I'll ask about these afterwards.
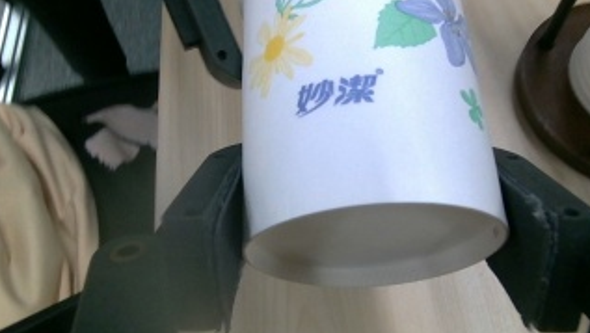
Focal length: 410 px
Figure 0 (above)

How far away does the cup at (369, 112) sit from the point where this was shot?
Depth: 6.7 cm.
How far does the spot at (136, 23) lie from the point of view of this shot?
Approximately 118.9 cm.
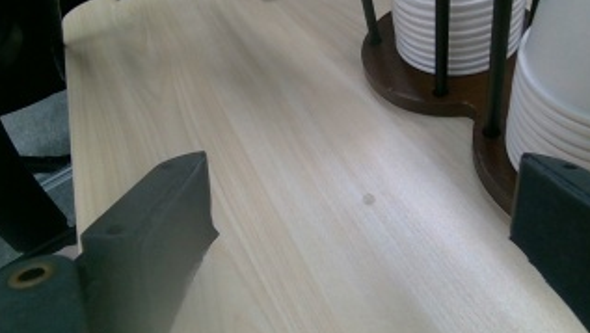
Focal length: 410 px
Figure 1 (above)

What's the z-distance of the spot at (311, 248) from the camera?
Maybe 19.6 cm.
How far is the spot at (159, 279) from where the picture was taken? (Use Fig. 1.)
That's 7.2 cm.
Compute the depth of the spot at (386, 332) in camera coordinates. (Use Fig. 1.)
Looks like 16.4 cm.
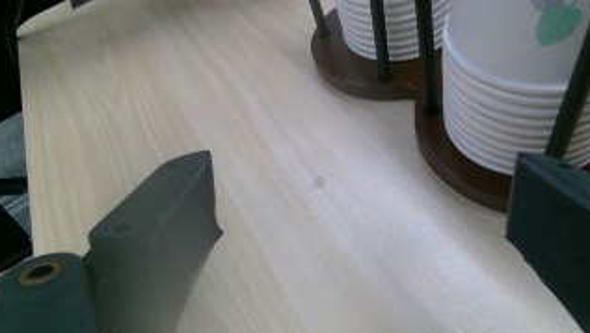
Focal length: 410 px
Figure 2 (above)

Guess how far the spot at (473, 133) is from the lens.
16.4 cm or so.
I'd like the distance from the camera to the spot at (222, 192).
22.6 cm, roughly.
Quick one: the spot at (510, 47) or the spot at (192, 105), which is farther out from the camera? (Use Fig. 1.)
It would be the spot at (192, 105).
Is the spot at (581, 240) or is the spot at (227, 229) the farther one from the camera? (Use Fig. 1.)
The more distant is the spot at (227, 229).
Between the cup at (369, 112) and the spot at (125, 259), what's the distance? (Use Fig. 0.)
It's about 4.6 cm.
